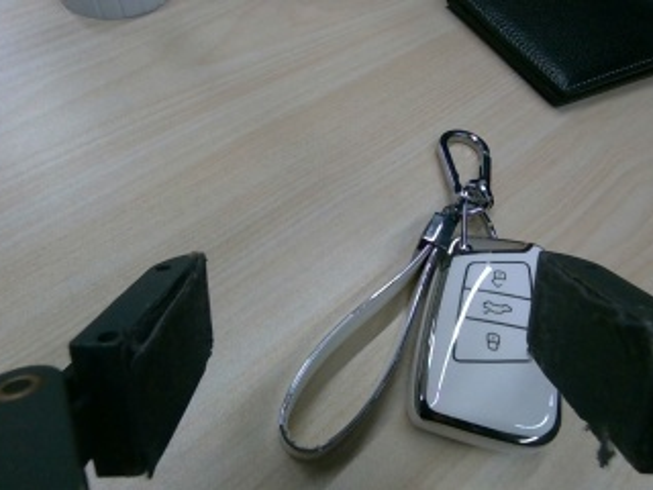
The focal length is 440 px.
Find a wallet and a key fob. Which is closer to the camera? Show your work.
Wallet: pixel (580, 45), depth ≈ 22.4 cm
Key fob: pixel (484, 397), depth ≈ 11.8 cm
Comparison: 11.8 < 22.4
Closer to the camera: key fob
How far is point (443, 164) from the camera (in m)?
0.18
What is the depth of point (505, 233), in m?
0.17
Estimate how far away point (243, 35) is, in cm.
22.6
